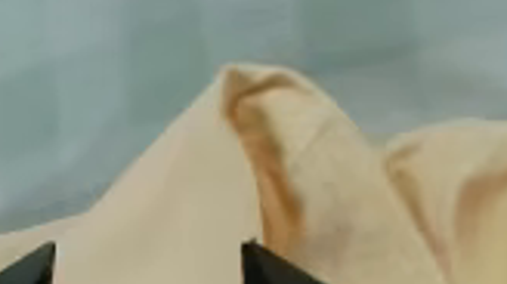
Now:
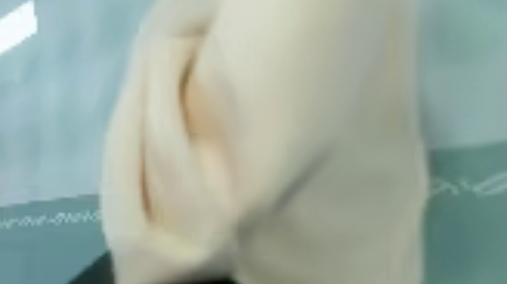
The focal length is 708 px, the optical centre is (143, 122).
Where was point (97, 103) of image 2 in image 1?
out of view
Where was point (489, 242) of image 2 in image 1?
out of view
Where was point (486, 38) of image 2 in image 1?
out of view
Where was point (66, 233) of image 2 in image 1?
out of view
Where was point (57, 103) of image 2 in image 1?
out of view
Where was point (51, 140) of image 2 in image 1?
out of view
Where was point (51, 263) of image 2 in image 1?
out of view
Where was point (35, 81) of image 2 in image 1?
out of view
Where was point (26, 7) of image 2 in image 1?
out of view
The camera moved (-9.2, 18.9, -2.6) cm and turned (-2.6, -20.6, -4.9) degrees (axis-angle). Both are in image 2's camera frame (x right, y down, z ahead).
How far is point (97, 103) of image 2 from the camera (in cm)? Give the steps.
Same point in image 1: out of view, so can't triangulate
Depth by eye ≈ 60.2 cm
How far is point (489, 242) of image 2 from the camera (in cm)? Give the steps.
Same point in image 1: out of view, so can't triangulate
Depth by eye ≈ 31.6 cm
